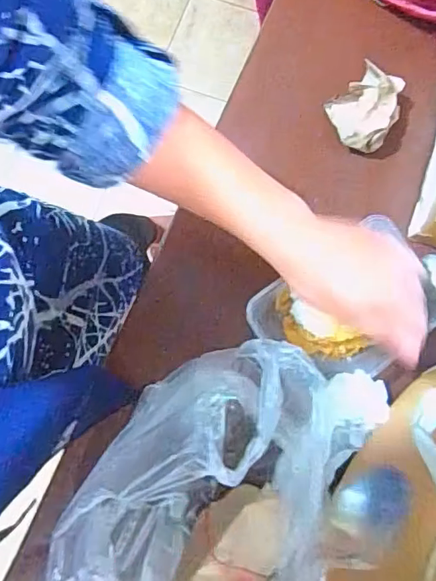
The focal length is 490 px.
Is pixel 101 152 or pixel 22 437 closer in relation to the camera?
pixel 101 152

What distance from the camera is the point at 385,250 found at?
0.352 m

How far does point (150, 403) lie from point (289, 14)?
1.477 feet

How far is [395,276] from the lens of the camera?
0.345m

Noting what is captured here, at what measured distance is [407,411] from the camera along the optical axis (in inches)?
18.59

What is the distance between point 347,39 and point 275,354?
0.383 meters

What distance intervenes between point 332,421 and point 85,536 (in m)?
0.223

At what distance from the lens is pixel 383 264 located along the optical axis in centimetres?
34.4

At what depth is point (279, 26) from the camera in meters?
0.528

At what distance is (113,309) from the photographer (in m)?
0.679

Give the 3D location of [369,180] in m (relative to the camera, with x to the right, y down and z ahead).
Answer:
(0.169, -0.123, 0.520)

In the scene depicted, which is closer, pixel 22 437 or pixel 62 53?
pixel 62 53

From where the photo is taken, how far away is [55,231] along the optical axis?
0.546 meters

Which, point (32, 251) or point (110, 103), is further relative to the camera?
point (32, 251)

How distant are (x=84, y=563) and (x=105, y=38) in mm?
346

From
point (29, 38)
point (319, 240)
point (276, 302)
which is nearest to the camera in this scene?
point (29, 38)

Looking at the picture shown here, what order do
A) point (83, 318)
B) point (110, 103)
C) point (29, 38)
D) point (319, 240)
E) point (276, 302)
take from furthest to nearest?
1. point (83, 318)
2. point (276, 302)
3. point (319, 240)
4. point (110, 103)
5. point (29, 38)

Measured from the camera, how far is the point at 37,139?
29.1 centimetres

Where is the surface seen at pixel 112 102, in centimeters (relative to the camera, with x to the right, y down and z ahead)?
(-6.2, -11.1, 27.4)

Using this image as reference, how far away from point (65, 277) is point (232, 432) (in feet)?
0.779

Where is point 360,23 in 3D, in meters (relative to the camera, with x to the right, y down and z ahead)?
(0.171, -0.321, 0.525)

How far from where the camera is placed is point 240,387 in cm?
43.0

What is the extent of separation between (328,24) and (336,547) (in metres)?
0.516
